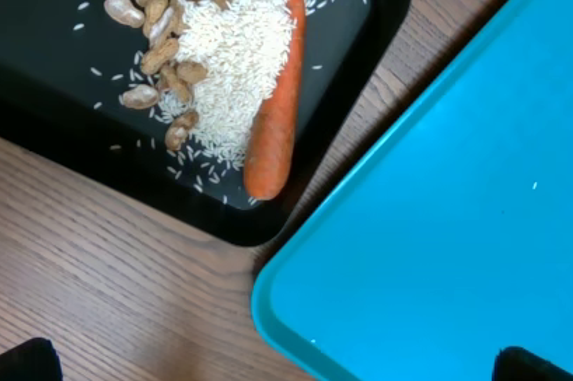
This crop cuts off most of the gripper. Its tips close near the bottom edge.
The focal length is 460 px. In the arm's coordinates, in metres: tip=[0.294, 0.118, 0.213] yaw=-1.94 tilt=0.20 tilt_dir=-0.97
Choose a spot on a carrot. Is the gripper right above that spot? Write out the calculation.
Carrot: at (271, 144)
Going straight down, the gripper lands at: (240, 163)
Error right in the picture ≈ 0.019 m
Error up in the picture ≈ 0.013 m
Picture right, in the arm's axes = (cos(yaw), sin(yaw)) = (cos(-1.94), sin(-1.94)) = (-0.361, -0.933)
Picture up, in the arm's axes = (-sin(yaw), cos(yaw)) = (0.933, -0.361)
Move = error right · picture right + error up · picture up = 0.019 · (-0.361, -0.933) + 0.013 · (0.933, -0.361) = (0.005, -0.022) m
Goal = tip + move = (0.294, 0.118) + (0.005, -0.022) = (0.299, 0.096) m
Length of the move = √(0.005² + (-0.022)²) = 0.023 m
Lined up (within 0.02 m)? 0.023 ≥ 0.02, so no
